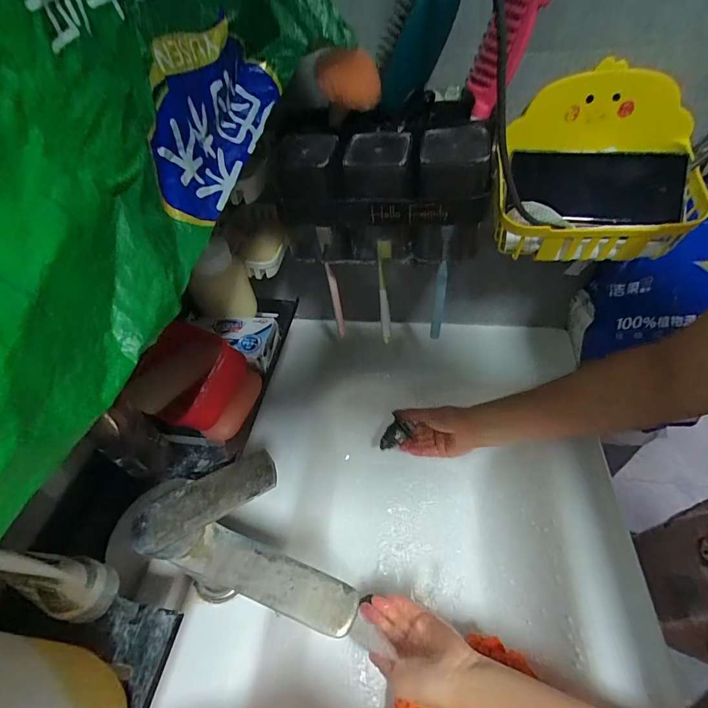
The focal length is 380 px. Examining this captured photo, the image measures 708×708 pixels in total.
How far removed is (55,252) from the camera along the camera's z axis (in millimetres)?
120

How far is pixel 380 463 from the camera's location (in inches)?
24.15

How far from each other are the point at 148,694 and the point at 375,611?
26.7cm

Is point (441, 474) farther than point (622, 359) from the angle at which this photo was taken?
Yes

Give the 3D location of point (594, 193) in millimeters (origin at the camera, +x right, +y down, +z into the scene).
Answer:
(256, -170, 405)

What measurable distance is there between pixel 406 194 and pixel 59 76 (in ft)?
0.924

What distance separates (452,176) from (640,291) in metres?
0.320

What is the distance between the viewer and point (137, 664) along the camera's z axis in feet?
0.833

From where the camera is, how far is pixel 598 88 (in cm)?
38.8

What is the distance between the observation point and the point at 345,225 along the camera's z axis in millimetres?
390

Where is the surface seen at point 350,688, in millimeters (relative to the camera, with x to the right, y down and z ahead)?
(-4, 390, 445)

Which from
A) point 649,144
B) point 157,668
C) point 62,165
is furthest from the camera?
point 649,144

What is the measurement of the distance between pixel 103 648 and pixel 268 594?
0.371ft

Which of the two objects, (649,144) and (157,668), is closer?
(157,668)

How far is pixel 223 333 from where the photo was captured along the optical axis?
0.408m

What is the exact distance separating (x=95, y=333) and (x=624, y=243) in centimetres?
45.5

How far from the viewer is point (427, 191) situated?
0.356 metres

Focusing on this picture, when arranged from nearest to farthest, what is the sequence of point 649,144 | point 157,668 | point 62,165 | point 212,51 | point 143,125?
point 62,165, point 143,125, point 212,51, point 157,668, point 649,144

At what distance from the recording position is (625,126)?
0.403m

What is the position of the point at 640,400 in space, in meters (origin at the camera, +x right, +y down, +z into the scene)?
(0.287, 0.047, 0.383)

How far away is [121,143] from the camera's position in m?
0.153

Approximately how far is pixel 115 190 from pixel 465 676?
43.1 cm

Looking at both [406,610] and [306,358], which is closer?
[406,610]
